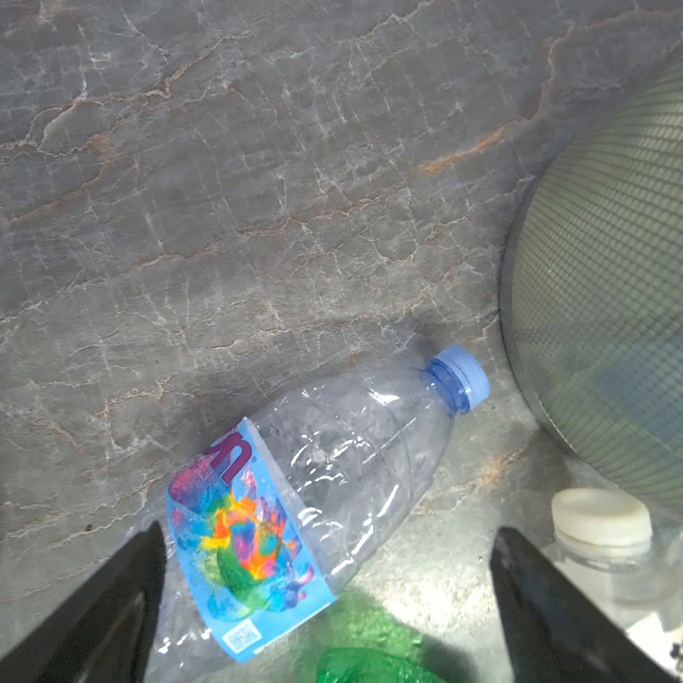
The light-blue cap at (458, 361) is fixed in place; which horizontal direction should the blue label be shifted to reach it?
right
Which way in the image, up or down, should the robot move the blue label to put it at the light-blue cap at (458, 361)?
up
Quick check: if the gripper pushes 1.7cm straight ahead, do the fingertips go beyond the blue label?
No
